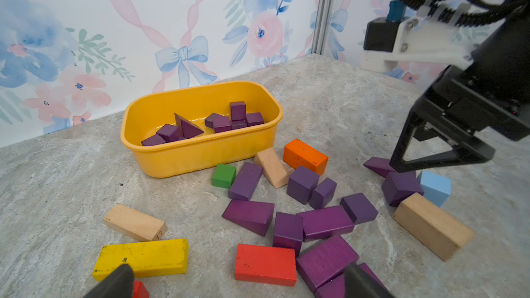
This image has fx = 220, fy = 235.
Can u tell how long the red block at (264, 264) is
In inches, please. Roughly 2.3 inches.
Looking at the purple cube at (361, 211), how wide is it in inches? Roughly 1.3 inches.
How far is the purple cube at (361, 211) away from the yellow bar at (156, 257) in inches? Roughly 9.4 inches.
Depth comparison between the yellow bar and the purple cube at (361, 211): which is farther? The purple cube.
